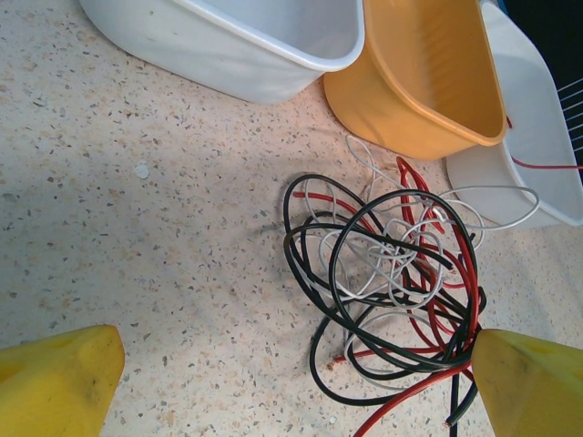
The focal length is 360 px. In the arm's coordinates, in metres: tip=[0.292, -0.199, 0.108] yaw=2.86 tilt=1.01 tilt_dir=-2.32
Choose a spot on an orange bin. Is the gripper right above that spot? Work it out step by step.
Orange bin: at (434, 116)
Going straight down, the gripper lands at: (177, 353)
Error right in the picture ≈ 0.126 m
Error up in the picture ≈ 0.147 m
Picture right, in the arm's axes = (cos(yaw), sin(yaw)) = (cos(2.86), sin(2.86)) = (-0.961, 0.278)
Picture up, in the arm's axes = (-sin(yaw), cos(yaw)) = (-0.278, -0.961)
Move = error right · picture right + error up · picture up = 0.126 · (-0.961, 0.278) + 0.147 · (-0.278, -0.961) = (-0.162, -0.106) m
New position = tip + move = (0.292, -0.199) + (-0.162, -0.106) = (0.130, -0.305) m
Distance to move = √((-0.162)² + (-0.106)²) = 0.194 m
Lined up (within 0.02 m)? 0.194 ≥ 0.02, so no
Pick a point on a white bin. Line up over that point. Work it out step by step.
White bin: at (258, 50)
Going straight down, the gripper lands at: (177, 353)
Error right in the picture ≈ 0.002 m
Error up in the picture ≈ 0.140 m
Picture right, in the arm's axes = (cos(yaw), sin(yaw)) = (cos(2.86), sin(2.86)) = (-0.961, 0.278)
Picture up, in the arm's axes = (-sin(yaw), cos(yaw)) = (-0.278, -0.961)
Move = error right · picture right + error up · picture up = 0.002 · (-0.961, 0.278) + 0.140 · (-0.278, -0.961) = (-0.041, -0.134) m
New position = tip + move = (0.292, -0.199) + (-0.041, -0.134) = (0.251, -0.333) m
Distance to move = √((-0.041)² + (-0.134)²) = 0.140 m
Lined up before moving (within 0.02 m)? 0.140 ≥ 0.02, so no
